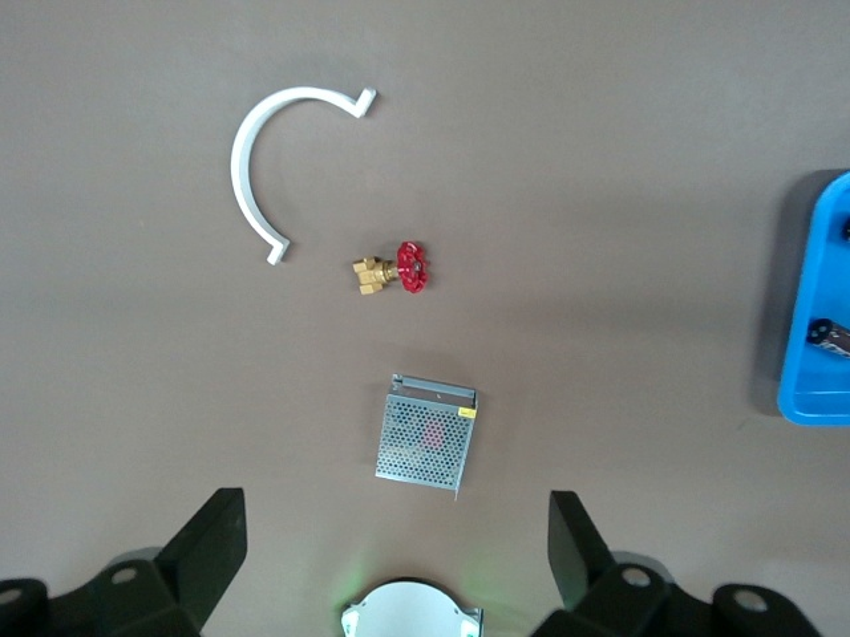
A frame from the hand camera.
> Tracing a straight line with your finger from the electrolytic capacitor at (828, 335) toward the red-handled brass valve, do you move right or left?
left
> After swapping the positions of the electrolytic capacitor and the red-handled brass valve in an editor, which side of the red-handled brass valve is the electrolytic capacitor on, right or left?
left
